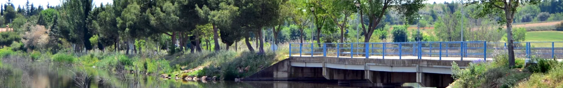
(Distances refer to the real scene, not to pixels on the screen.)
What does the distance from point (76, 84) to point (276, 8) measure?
1352 cm

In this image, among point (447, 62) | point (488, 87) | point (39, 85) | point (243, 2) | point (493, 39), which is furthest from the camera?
point (493, 39)

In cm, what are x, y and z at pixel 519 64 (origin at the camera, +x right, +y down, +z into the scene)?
(722, 62, 2027)

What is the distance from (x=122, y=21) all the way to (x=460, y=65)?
1744 inches

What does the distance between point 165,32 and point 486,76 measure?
135ft

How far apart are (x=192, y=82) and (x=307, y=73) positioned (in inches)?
253

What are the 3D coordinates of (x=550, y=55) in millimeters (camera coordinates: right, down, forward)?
(9063, 381, 22526)

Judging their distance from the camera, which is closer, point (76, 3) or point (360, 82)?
point (360, 82)

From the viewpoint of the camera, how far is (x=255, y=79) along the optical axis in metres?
37.0

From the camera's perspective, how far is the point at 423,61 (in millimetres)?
25110

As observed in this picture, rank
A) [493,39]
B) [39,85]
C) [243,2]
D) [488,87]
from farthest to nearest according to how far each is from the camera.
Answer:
[493,39] > [243,2] > [39,85] > [488,87]

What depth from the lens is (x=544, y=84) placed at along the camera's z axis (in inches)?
674

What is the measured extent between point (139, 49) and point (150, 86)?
42.9 metres

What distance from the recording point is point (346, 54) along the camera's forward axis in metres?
35.4

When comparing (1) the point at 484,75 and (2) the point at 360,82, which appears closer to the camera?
(1) the point at 484,75

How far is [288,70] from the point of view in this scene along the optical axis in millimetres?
36315

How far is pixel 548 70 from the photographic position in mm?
18334

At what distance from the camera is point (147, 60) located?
4585 cm

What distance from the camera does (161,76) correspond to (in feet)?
140

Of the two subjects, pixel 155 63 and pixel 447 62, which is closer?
pixel 447 62

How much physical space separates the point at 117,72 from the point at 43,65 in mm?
22085

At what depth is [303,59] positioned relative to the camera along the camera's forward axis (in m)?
34.7

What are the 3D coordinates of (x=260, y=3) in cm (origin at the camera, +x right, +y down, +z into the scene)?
(-126, -241, 4031)
